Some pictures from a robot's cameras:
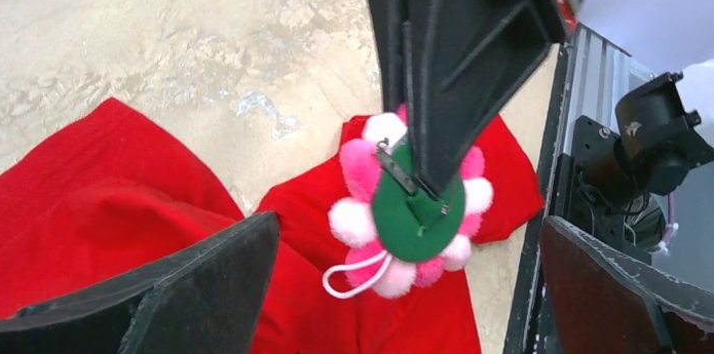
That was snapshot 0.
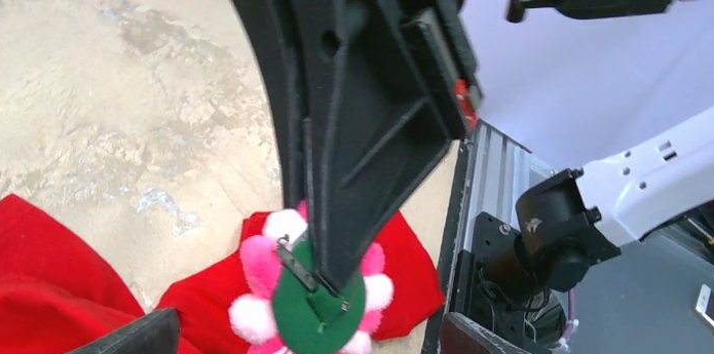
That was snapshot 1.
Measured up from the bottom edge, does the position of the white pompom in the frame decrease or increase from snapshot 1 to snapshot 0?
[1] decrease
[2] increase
[2] increase
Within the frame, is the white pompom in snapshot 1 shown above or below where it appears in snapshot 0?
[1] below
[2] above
[1] below
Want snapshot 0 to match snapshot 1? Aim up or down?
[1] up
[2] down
[1] up
